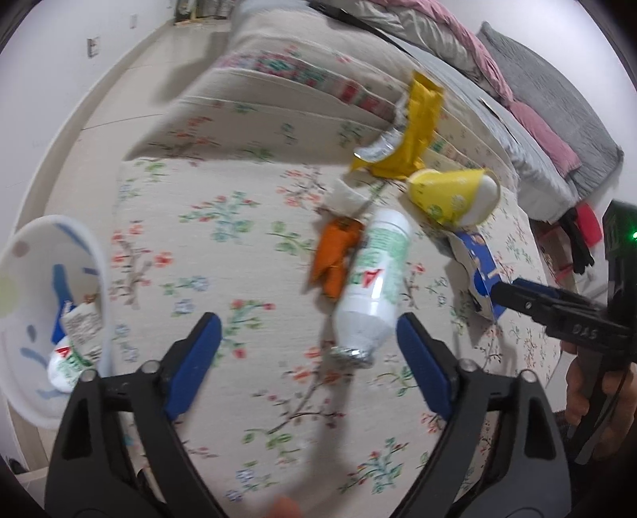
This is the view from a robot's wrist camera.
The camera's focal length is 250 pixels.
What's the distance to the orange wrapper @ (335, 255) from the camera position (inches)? around 6.4 in
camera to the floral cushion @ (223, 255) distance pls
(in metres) around 0.155 m
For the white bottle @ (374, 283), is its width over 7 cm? nope
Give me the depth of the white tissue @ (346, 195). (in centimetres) around 16.9 cm
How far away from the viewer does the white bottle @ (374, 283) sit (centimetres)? around 14.0 cm
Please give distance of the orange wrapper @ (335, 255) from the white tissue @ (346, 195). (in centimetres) around 4.4 cm
